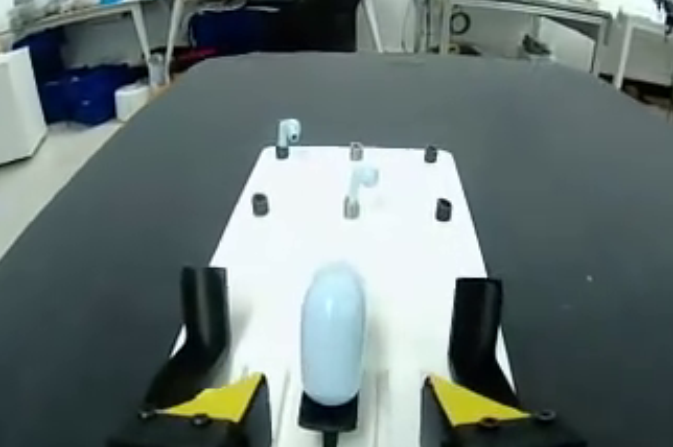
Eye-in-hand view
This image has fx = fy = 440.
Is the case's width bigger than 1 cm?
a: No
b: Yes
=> b
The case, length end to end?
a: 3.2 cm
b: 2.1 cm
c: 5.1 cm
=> c
